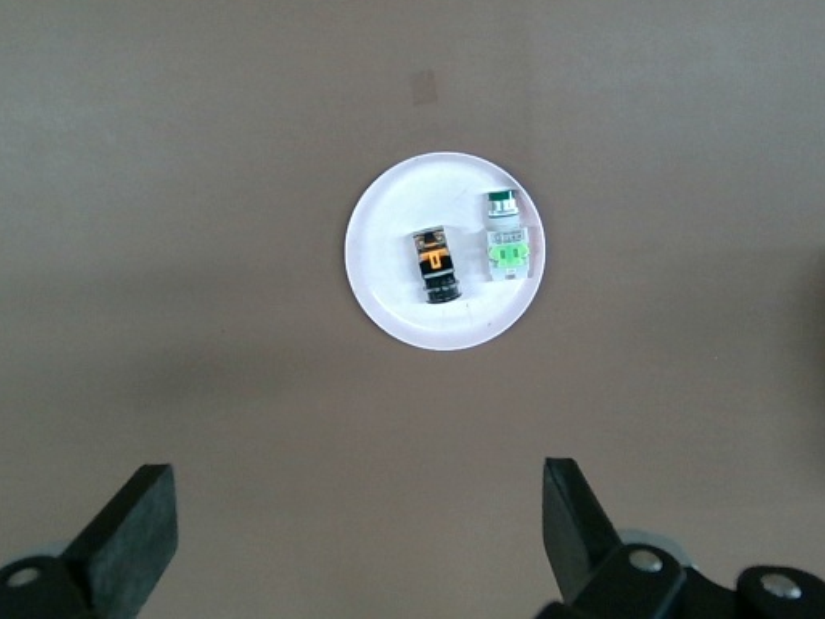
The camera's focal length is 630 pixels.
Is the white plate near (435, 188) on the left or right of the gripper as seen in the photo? Right
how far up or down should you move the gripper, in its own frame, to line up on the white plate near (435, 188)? Up: 7.3 centimeters
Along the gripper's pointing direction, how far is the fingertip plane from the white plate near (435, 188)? 42.6 centimeters
